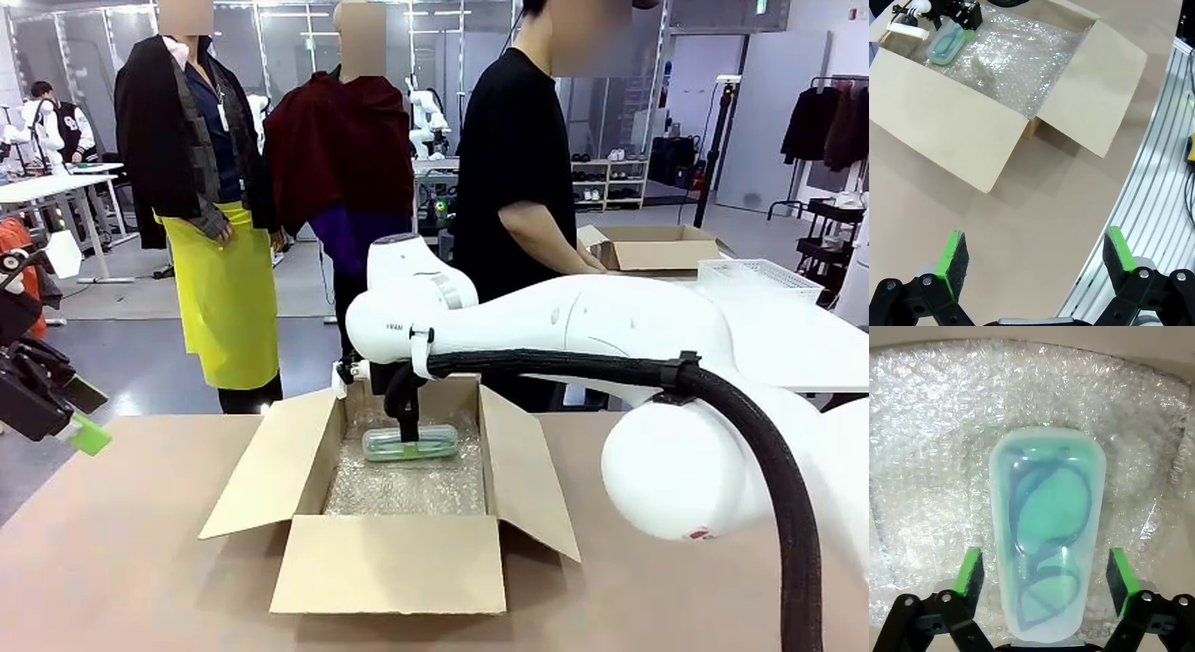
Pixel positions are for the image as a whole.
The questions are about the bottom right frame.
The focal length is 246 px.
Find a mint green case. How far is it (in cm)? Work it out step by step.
Pixel: (1047, 530)
Edge pixels: (995, 537), (1096, 533)
Span in pixels = sqrt((1096 - 995)^2 + (537 - 533)^2) = 101 px
Actual span: about 6.1 cm
Depth = focal length * actual span / span in pixels = 246 * 6.1 / 101 = 14.9 cm
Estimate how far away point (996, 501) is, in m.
0.132
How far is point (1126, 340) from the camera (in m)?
0.084
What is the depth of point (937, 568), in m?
0.172
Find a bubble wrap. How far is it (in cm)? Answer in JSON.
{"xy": [916, 448], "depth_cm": 13.5}
